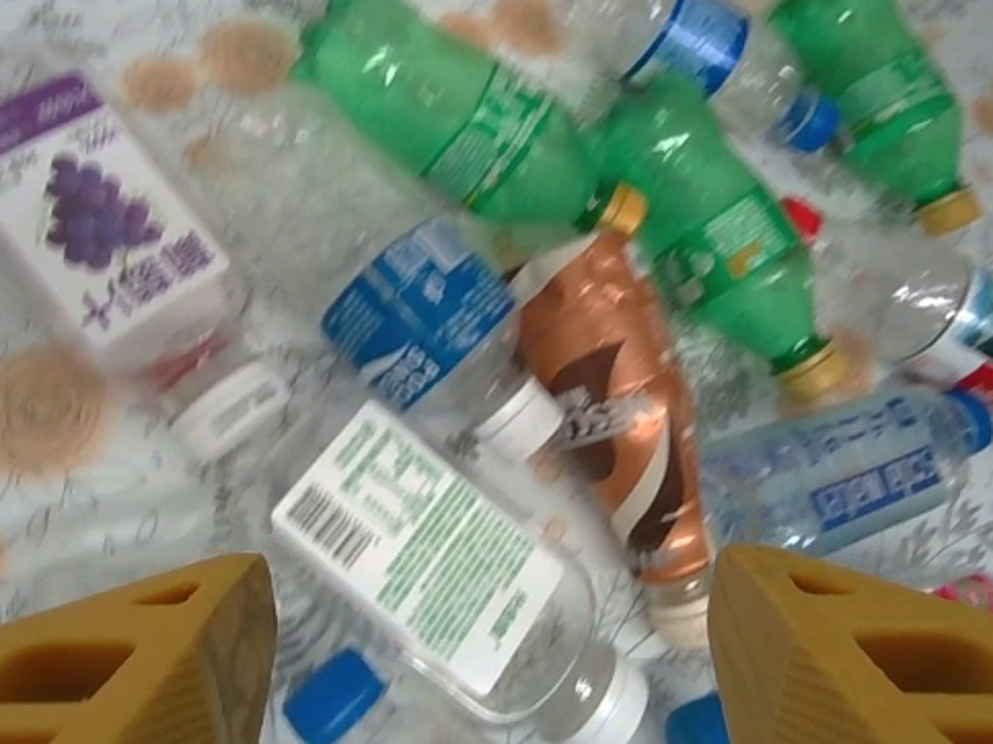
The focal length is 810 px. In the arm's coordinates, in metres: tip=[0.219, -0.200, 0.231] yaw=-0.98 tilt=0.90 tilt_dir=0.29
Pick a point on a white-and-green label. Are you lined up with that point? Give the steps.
White-and-green label: pixel (447, 566)
Going straight down, the gripper lands at: (281, 617)
Error right in the image ≈ 0.049 m
Error up in the image ≈ 0.016 m
Image right, in the arm's axes = (cos(yaw), sin(yaw)) = (cos(-0.98), sin(-0.98)) = (0.557, -0.830)
Image up, in the arm's axes = (-sin(yaw), cos(yaw)) = (0.830, 0.557)
Move = error right × image right + error up × image up = 0.049 × (0.557, -0.830) + 0.016 × (0.830, 0.557) = (0.041, -0.032) m
New position = tip + move = (0.219, -0.200) + (0.041, -0.032) = (0.260, -0.232) m
Distance to move = √(0.041² + (-0.032)²) = 0.052 m
Lined up (within 0.02 m)? 0.052 ≥ 0.02, so no
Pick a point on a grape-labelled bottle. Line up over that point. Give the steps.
Grape-labelled bottle: pixel (97, 216)
Going straight down, the gripper lands at: (281, 617)
Error right in the image ≈ -0.077 m
Error up in the image ≈ 0.125 m
Image right, in the arm's axes = (cos(yaw), sin(yaw)) = (cos(-0.98), sin(-0.98)) = (0.557, -0.830)
Image up, in the arm's axes = (-sin(yaw), cos(yaw)) = (0.830, 0.557)
Move = error right × image right + error up × image up = -0.077 × (0.557, -0.830) + 0.125 × (0.830, 0.557) = (0.061, 0.134) m
New position = tip + move = (0.219, -0.200) + (0.061, 0.134) = (0.280, -0.066) m
Distance to move = √(0.061² + 0.134²) = 0.147 m
Already lined up (within 0.02 m)? 0.147 ≥ 0.02, so no
